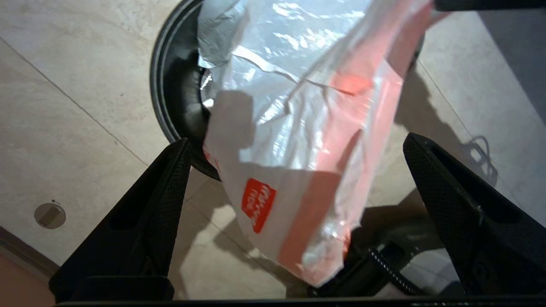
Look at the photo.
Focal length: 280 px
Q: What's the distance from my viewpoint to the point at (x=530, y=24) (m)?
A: 0.633 m
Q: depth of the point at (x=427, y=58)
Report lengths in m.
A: 0.643 m
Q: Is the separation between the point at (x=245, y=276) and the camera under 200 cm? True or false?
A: True
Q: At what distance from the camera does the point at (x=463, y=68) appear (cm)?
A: 65.7 cm
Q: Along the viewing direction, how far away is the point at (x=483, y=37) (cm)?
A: 63.4 cm
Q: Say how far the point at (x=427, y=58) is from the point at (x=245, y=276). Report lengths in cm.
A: 68.1 cm
